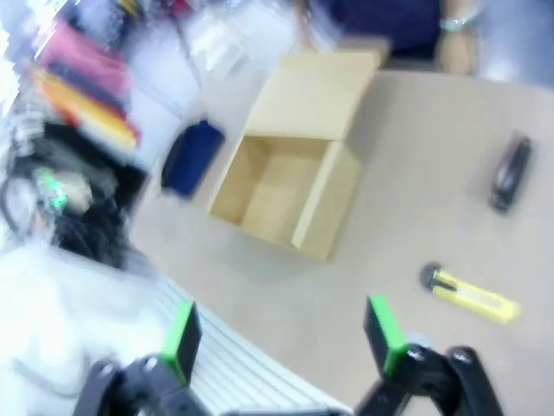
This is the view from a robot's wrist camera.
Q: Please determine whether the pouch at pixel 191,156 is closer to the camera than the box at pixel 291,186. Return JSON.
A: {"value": false}
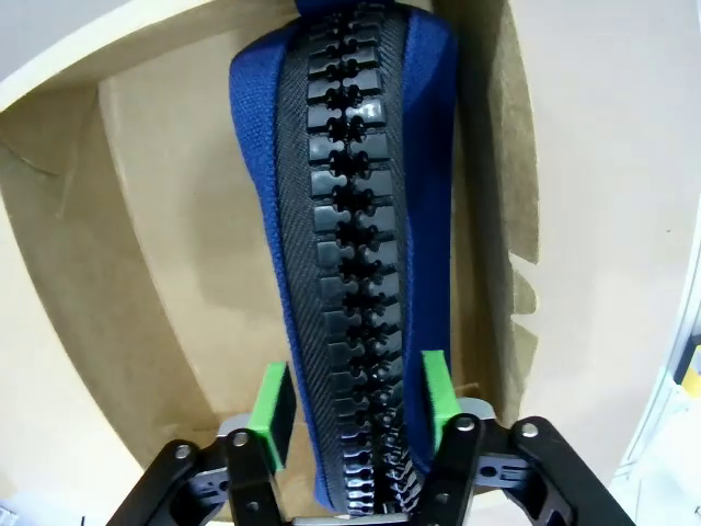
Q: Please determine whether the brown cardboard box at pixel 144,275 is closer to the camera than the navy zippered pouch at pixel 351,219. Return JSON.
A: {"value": false}
